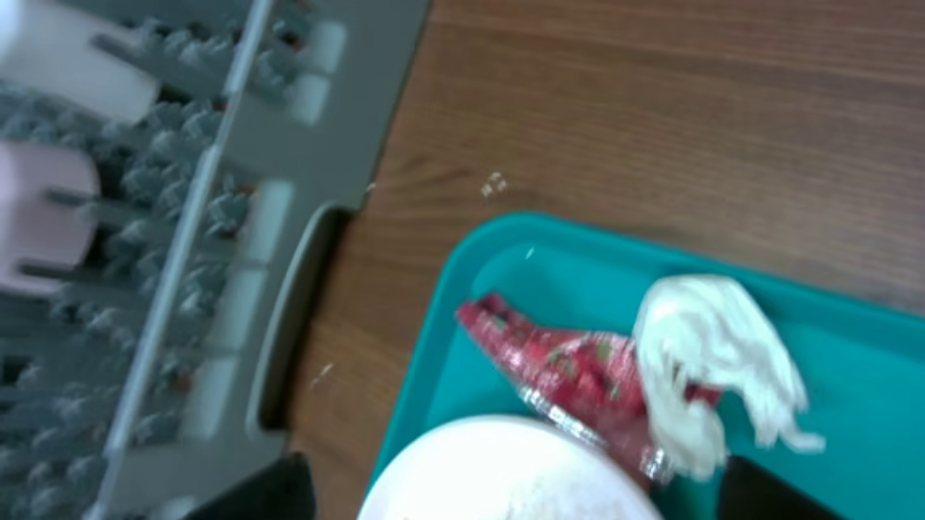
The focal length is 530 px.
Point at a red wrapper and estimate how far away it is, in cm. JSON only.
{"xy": [571, 366], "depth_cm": 25.7}
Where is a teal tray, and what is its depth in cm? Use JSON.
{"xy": [919, 386], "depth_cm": 21.7}
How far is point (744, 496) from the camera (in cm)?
8.3
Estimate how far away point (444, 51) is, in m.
0.343
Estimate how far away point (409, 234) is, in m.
0.334
